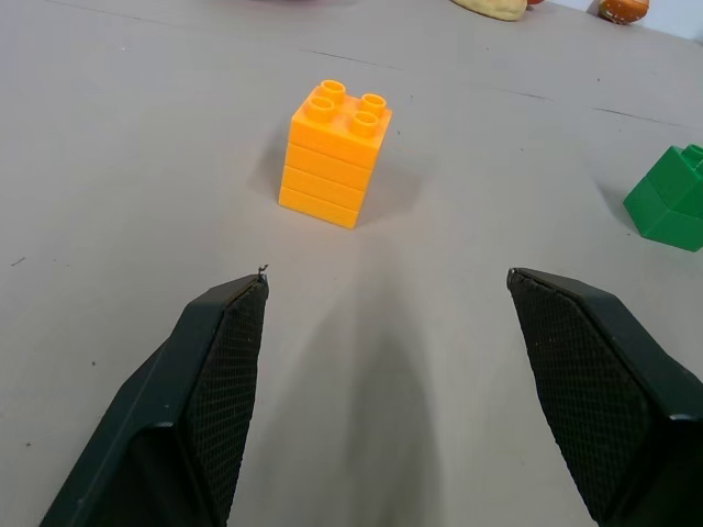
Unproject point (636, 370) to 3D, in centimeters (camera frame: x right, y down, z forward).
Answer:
(4.0, 1.5, 6.1)

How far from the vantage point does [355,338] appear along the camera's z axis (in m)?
0.139

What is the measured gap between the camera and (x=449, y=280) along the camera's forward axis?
6.68 inches

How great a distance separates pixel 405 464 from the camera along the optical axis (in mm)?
113

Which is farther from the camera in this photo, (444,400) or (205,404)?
(444,400)

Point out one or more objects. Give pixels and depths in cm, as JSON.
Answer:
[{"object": "orange cube", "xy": [337, 152], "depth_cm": 15.3}]

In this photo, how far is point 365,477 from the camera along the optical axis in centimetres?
10.9

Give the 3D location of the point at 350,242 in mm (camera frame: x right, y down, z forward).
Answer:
(-1, -9, 174)

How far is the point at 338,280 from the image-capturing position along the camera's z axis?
15.7cm

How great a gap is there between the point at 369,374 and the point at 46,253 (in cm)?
10.9

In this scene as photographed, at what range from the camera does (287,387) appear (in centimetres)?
12.2

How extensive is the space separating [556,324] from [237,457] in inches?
2.44

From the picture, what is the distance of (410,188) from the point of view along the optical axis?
21.0 cm

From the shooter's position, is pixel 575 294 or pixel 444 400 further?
pixel 444 400

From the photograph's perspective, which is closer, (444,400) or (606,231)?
(444,400)

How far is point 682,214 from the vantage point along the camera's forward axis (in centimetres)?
20.5

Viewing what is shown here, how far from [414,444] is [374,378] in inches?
0.87

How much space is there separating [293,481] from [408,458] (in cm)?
3.1
